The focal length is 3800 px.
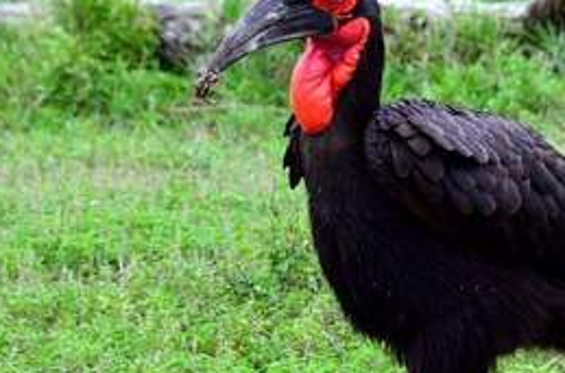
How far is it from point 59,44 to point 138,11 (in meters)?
0.54

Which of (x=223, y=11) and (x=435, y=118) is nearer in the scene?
(x=435, y=118)

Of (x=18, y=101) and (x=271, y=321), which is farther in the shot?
(x=18, y=101)

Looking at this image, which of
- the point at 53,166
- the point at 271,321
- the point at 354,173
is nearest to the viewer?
the point at 354,173

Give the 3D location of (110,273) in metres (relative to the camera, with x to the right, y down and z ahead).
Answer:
(-0.54, 0.28, 12.00)

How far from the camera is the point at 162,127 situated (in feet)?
52.1

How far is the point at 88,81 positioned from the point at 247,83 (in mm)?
706

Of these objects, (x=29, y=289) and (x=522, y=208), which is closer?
(x=522, y=208)

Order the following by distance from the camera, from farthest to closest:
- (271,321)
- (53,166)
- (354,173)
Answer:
1. (53,166)
2. (271,321)
3. (354,173)

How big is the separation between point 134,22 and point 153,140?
133 centimetres

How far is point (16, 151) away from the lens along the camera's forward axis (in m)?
15.1

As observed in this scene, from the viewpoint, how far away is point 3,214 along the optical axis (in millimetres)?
13360

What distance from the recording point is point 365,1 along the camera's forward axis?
8.70 metres

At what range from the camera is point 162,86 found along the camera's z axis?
53.4 ft

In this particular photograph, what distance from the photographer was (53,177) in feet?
47.2

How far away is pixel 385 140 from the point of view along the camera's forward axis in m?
8.51

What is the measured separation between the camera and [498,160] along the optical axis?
8760 mm

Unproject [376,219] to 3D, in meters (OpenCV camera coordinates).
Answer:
(0.21, 0.07, 8.51)

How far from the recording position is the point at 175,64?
54.7 ft

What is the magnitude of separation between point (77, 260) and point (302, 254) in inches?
34.4

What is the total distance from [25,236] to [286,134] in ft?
11.5

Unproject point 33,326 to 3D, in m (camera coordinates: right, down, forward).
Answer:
(-0.73, 0.41, 11.19)

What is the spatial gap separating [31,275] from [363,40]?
3593mm
